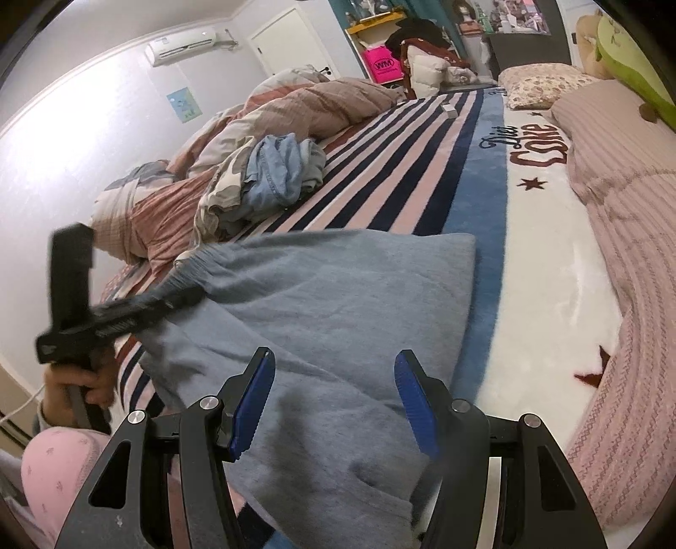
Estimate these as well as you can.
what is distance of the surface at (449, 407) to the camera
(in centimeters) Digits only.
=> 7.1
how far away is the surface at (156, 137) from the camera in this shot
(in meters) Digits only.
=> 1.779
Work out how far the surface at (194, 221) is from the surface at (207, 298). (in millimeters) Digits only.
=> 335
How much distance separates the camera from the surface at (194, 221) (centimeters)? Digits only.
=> 47.5
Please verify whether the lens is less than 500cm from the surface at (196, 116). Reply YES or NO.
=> YES.
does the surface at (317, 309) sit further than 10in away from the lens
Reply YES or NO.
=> NO.
